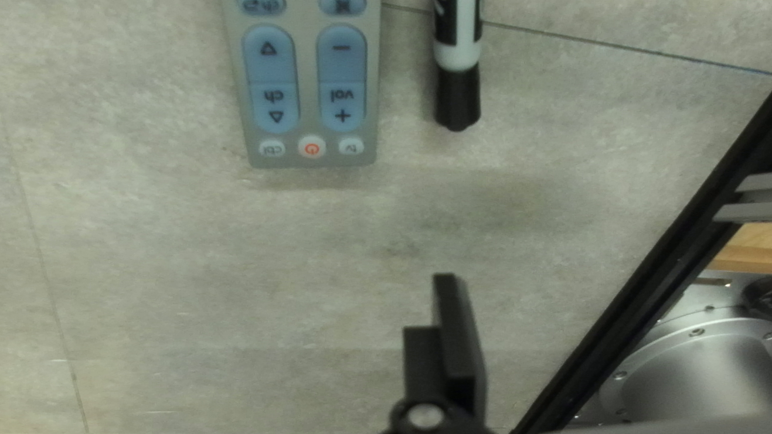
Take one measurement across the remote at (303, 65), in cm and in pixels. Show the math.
Physical span ≈ 4.6 cm
Endpoints: (233, 65), (378, 65)
Apparent span = 378 − 233 = 145 px
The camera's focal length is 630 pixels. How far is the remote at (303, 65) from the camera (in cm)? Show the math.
Distance = focal length × physical span / apparent span = 630 × 4.6 / 145 = 20.0 cm
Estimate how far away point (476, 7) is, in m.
0.20
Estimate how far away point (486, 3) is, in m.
0.21
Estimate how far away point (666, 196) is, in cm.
30.0
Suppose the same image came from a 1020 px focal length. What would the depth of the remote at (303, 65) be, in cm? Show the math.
Distance = focal length × physical span / apparent span = 1020 × 4.6 / 145 = 32.4 cm
